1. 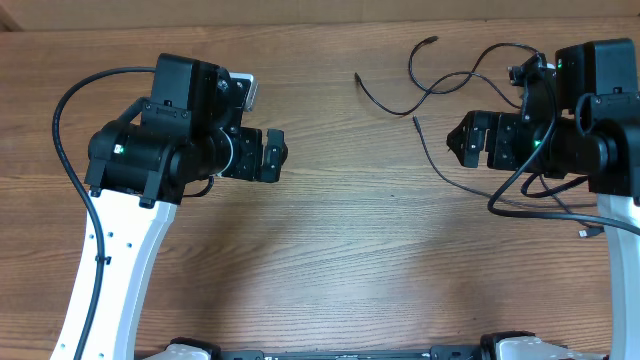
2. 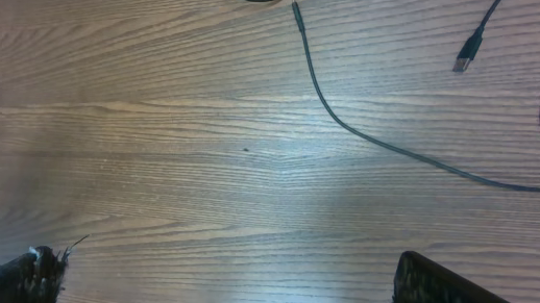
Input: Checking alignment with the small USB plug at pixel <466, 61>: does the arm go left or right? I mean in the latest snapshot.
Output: I'd say right.
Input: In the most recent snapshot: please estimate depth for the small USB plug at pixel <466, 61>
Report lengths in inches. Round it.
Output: Its depth is about 14 in.
